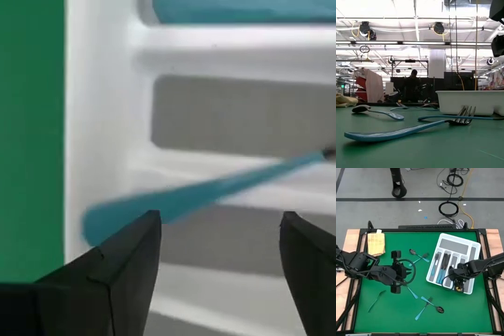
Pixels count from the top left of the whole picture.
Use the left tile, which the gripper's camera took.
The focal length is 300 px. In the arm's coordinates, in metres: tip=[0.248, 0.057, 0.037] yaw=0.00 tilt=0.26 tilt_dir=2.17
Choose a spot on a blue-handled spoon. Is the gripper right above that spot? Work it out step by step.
Blue-handled spoon: pixel (200, 190)
Going straight down, the gripper lands at: (224, 198)
Offset right in the image ≈ -0.012 m
Offset up in the image ≈ 0.004 m
Image right, in the arm's axes = (cos(yaw), sin(yaw)) = (cos(0.00), sin(0.00)) = (1.000, 0.000)
Image up, in the arm's axes = (-sin(yaw), cos(yaw)) = (0.000, 1.000)
Move = offset right × image right + offset up × image up = -0.012 × (1.000, 0.000) + 0.004 × (0.000, 1.000) = (-0.012, 0.004) m
Goal = tip + move = (0.248, 0.057) + (-0.012, 0.004) = (0.236, 0.061) m
Distance to move = √((-0.012)² + 0.004²) = 0.013 m
Lined up (within 0.02 m)? 0.013 < 0.02, so yes
